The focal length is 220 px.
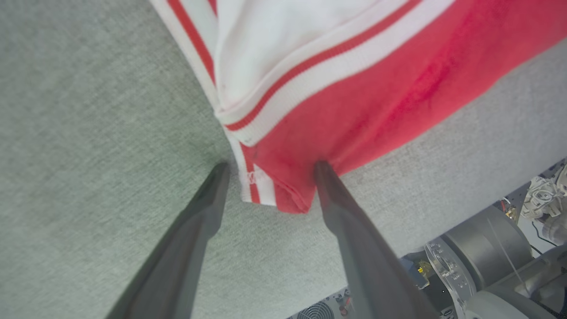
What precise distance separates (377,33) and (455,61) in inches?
1.61

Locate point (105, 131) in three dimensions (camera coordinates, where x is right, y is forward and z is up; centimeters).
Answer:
(-6.9, 8.2, 0.8)

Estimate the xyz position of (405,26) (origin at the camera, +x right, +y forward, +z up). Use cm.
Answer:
(4.5, 7.7, 4.6)

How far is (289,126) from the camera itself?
0.292ft

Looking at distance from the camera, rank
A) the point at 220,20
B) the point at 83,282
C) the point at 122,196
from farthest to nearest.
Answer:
1. the point at 83,282
2. the point at 122,196
3. the point at 220,20

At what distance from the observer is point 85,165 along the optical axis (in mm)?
86

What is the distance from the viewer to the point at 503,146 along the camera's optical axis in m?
0.115

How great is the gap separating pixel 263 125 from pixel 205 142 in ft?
0.082

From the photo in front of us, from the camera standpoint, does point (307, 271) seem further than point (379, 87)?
Yes

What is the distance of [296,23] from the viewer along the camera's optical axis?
7.2 centimetres

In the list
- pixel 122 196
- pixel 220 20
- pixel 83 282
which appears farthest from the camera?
pixel 83 282

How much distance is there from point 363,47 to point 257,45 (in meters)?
0.039

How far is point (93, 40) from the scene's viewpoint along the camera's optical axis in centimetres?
6.9

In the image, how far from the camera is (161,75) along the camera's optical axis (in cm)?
7.6

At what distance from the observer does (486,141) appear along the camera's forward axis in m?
0.111

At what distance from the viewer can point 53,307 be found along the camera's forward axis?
0.401 feet

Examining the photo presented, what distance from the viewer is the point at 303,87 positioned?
0.270 feet

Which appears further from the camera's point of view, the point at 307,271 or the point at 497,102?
the point at 307,271

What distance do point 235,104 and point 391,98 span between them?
0.211ft

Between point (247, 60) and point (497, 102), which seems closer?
point (247, 60)

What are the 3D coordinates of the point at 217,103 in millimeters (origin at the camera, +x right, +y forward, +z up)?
(-25, 81, 19)

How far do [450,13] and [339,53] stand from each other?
0.154 feet
